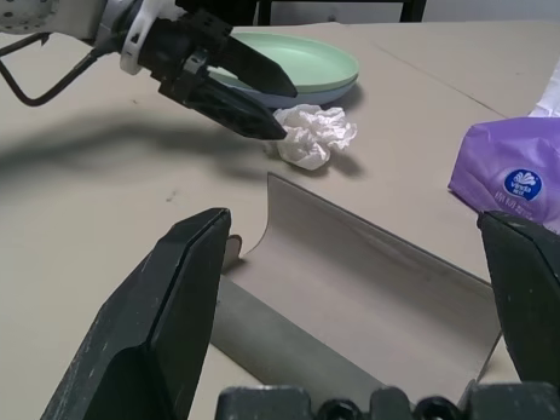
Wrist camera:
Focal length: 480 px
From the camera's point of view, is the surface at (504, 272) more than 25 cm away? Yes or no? no
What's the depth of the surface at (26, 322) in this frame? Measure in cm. I'd estimate 24.9 cm.
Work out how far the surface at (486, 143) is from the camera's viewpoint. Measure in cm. I'd estimate 34.7 cm.
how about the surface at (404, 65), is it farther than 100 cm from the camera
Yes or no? no
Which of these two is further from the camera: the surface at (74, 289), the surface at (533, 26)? It would be the surface at (533, 26).
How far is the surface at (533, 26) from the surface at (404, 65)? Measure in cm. ~56.2 cm
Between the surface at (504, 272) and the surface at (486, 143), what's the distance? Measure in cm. 27.0 cm or so.
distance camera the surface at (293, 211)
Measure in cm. Roughly 29.5 cm from the viewpoint.
